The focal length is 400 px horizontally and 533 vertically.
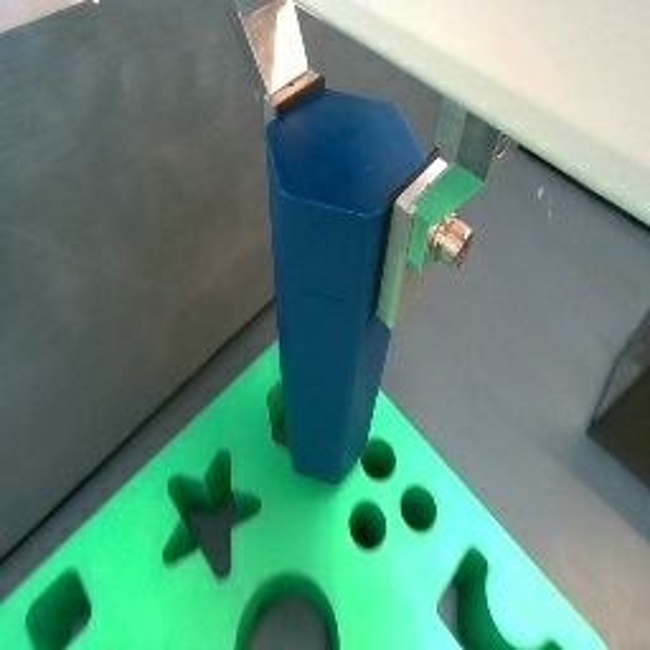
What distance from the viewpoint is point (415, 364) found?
13.31 inches

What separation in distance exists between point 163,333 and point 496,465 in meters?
0.263

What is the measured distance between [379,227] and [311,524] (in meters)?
0.156

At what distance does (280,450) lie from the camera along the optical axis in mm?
243

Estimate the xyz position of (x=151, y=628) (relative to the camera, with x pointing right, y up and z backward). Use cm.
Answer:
(-8.3, -11.3, -19.7)

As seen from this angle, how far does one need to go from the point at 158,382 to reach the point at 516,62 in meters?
0.291

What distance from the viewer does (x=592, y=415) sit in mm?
321

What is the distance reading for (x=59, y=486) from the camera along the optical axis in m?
0.268

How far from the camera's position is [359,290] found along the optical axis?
0.404 ft

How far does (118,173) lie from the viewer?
0.273 meters

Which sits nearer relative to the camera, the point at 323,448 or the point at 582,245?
the point at 323,448

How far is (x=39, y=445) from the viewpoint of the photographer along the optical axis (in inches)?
10.17

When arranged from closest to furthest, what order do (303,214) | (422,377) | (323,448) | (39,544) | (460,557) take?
1. (303,214)
2. (323,448)
3. (460,557)
4. (39,544)
5. (422,377)

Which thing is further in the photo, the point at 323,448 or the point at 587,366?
the point at 587,366

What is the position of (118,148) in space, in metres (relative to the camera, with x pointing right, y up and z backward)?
(-0.137, 0.093, -0.271)

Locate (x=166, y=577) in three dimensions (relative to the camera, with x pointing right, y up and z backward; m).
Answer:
(-0.080, -0.099, -0.208)

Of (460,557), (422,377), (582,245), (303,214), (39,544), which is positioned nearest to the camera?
(303,214)

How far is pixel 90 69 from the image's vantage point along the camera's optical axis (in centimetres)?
25.8

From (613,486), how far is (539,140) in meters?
0.310

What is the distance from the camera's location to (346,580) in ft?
0.692

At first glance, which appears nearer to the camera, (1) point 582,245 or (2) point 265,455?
(2) point 265,455

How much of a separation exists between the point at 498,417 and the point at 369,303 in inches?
9.32

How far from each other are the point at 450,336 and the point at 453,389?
4.2cm
